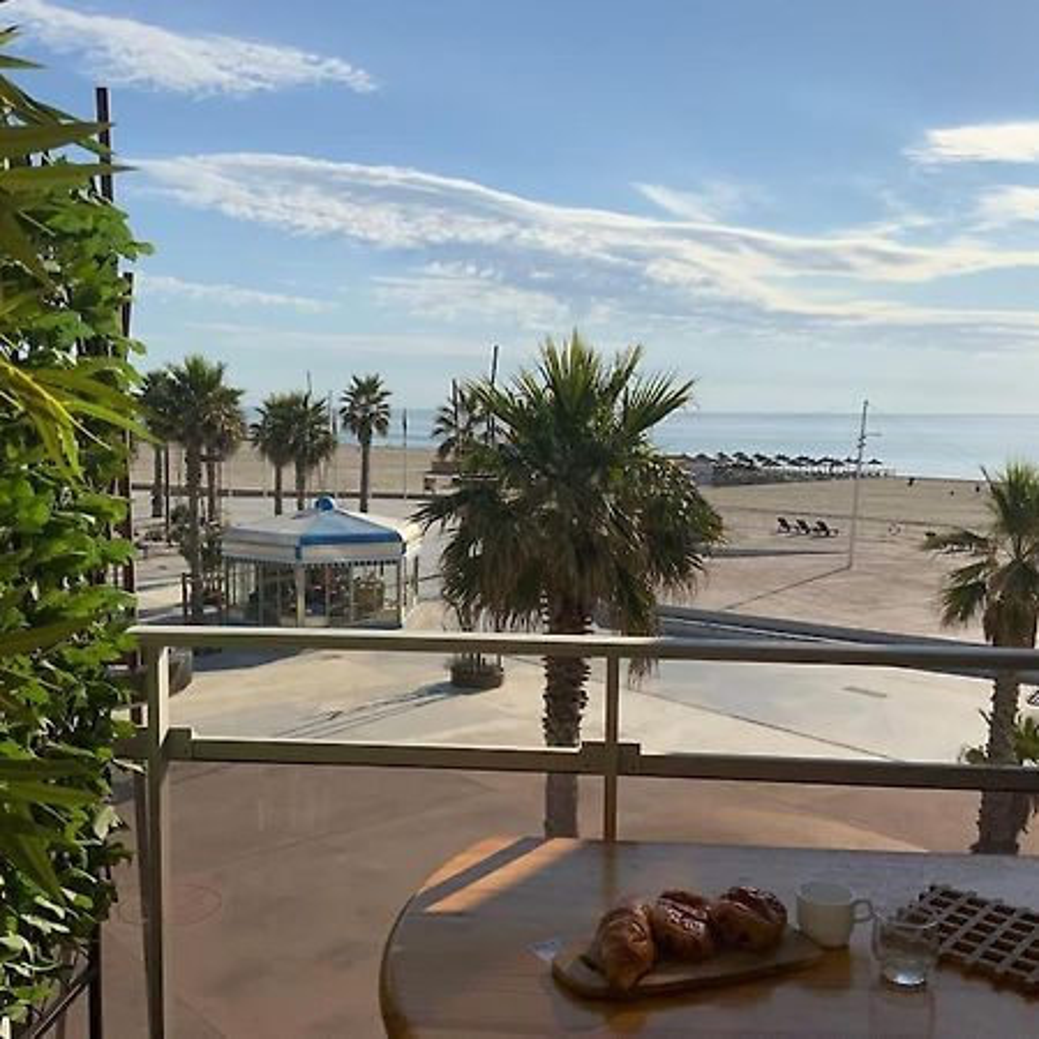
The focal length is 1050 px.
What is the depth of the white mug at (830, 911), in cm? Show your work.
Edges: (795, 914), (875, 914)
Actual span ≈ 10.1 cm
Apparent span = 875 - 795 = 80 px
Distance from the camera = focal length * actual span / apparent span = 1050 * 10.1 / 80 = 132.6 cm
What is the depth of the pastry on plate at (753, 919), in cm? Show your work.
Edges: (709, 919), (787, 919)
Actual span ≈ 9.6 cm
Apparent span = 787 - 709 = 78 px
Distance from the camera = focal length * actual span / apparent span = 1050 * 9.6 / 78 = 129.2 cm
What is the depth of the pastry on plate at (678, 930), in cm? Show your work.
Edges: (682, 890), (683, 962)
Actual span ≈ 8.6 cm
Apparent span = sqrt((683 - 682)^2 + (962 - 890)^2) = 72 px
Distance from the camera = focal length * actual span / apparent span = 1050 * 8.6 / 72 = 125.4 cm
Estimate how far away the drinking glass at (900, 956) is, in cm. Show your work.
Edges: (900, 917), (901, 988)
Actual span ≈ 8.6 cm
Apparent span = sqrt((901 - 900)^2 + (988 - 917)^2) = 71 px
Distance from the camera = focal length * actual span / apparent span = 1050 * 8.6 / 71 = 127.2 cm
